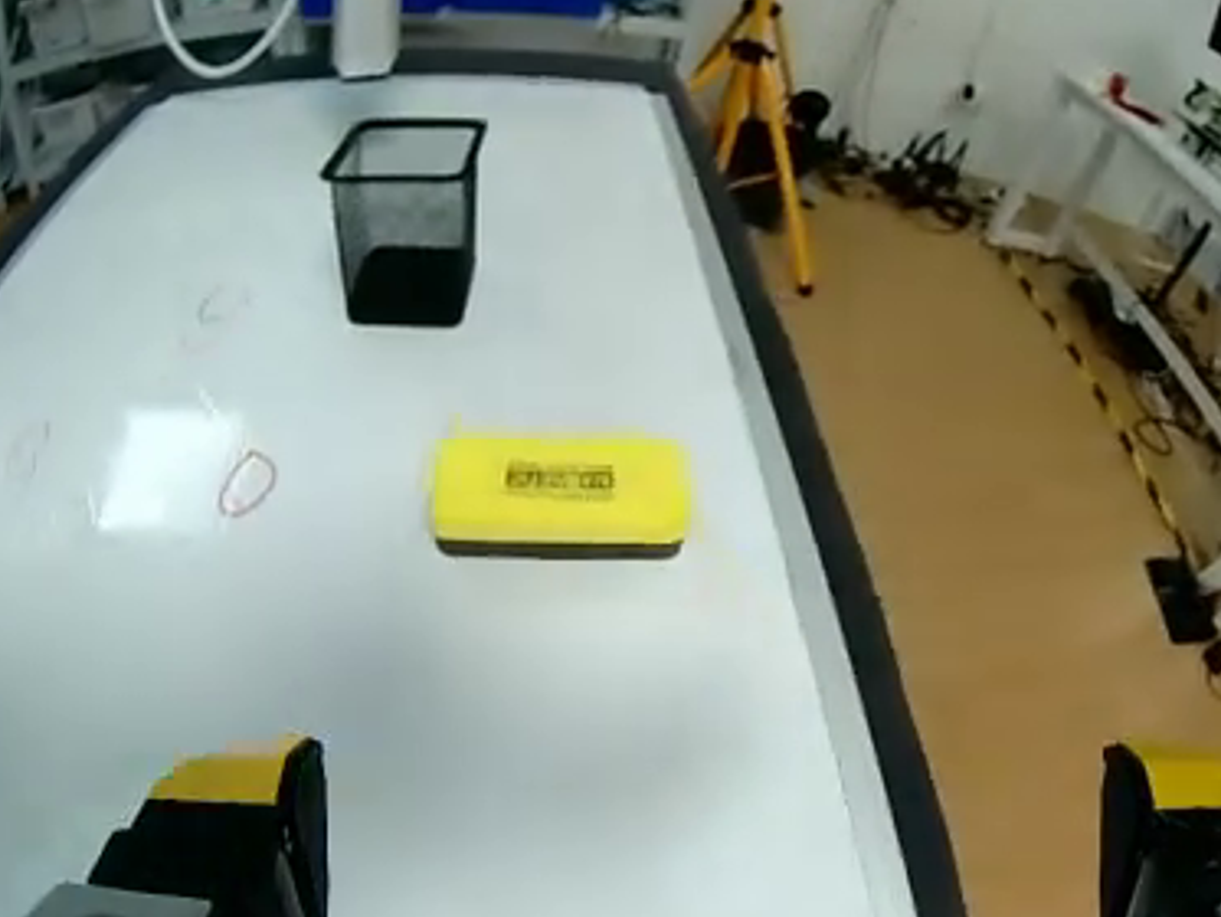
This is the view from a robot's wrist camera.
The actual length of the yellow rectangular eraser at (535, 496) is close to 4.2 in.
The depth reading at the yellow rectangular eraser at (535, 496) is 10.9 in.
